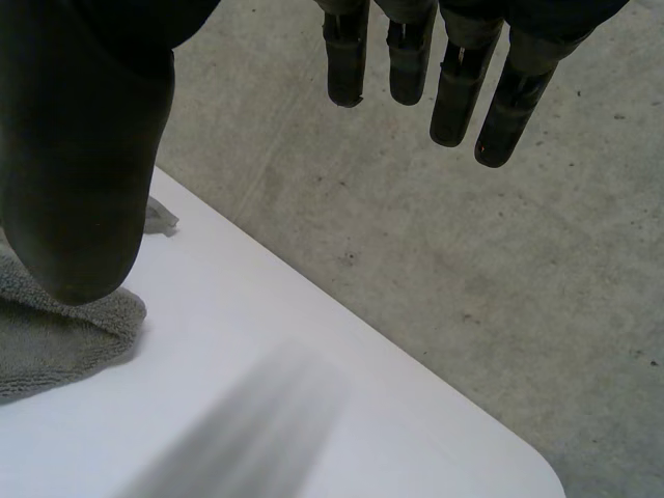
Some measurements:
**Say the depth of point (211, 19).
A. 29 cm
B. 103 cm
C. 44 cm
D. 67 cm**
D.

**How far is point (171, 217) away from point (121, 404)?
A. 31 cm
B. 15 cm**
A.

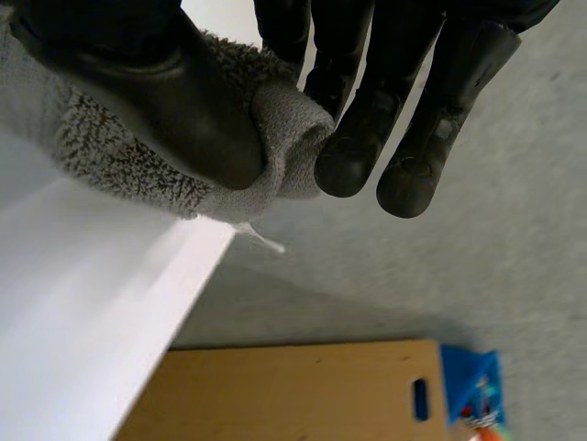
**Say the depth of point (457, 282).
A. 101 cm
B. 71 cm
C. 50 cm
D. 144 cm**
B.

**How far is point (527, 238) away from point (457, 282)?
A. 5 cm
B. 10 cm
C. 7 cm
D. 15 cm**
D.

